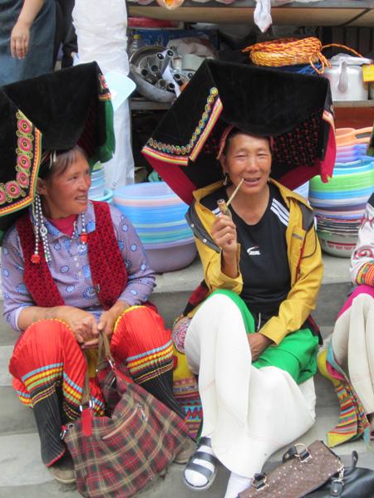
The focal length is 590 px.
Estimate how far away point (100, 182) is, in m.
3.301
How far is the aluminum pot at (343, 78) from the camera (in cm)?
400.0
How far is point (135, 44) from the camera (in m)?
4.340
